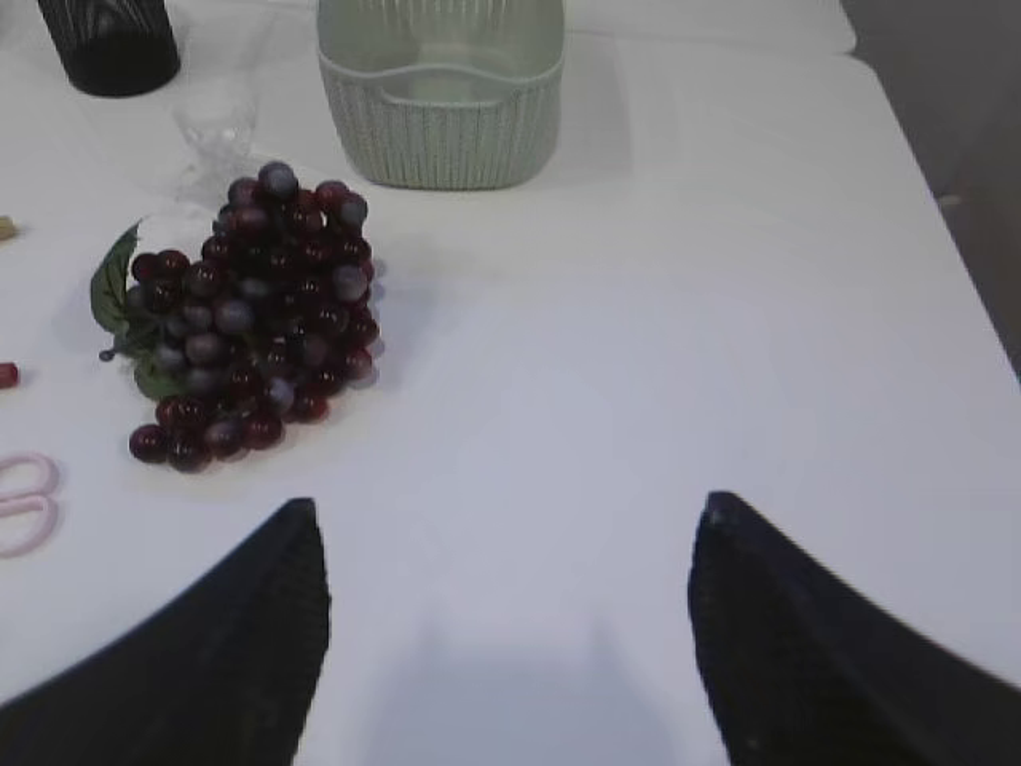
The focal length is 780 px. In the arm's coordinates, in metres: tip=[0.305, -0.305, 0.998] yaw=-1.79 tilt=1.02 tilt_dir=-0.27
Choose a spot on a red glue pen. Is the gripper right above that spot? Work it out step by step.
Red glue pen: at (8, 375)
Spot straight below the gripper: (448, 740)
Gap right in the picture ≈ -0.226 m
Gap up in the picture ≈ 0.170 m
Picture right, in the arm's axes = (cos(yaw), sin(yaw)) = (cos(-1.79), sin(-1.79)) = (-0.217, -0.976)
Picture up, in the arm's axes = (-sin(yaw), cos(yaw)) = (0.976, -0.217)
Move = gap right · picture right + gap up · picture up = -0.226 · (-0.217, -0.976) + 0.170 · (0.976, -0.217) = (0.215, 0.184) m
Goal = tip + move = (0.305, -0.305) + (0.215, 0.184) = (0.520, -0.121) m
Length of the move = √(0.215² + 0.184²) = 0.283 m
Lined up (within 0.02 m)? 0.283 ≥ 0.02, so no
